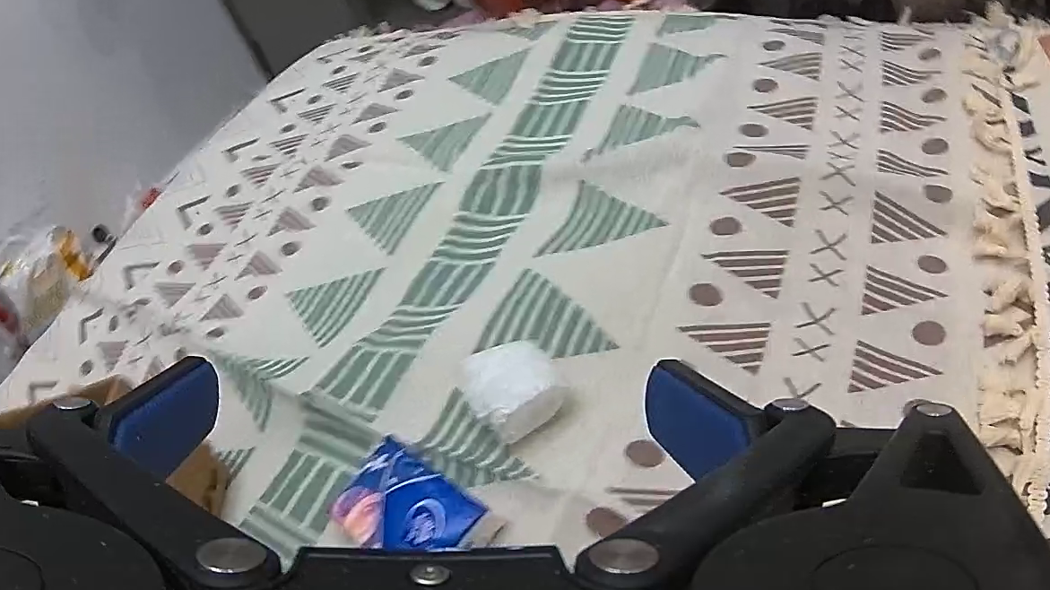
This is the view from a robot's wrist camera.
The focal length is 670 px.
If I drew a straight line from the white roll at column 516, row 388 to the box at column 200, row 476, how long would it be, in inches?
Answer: 7.2 inches
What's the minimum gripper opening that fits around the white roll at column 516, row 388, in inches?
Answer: 1.7 inches
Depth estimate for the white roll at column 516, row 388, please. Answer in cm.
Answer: 29.3 centimetres
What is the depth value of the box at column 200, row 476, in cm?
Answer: 33.2 centimetres
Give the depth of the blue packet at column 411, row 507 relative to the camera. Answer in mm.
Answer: 270 millimetres
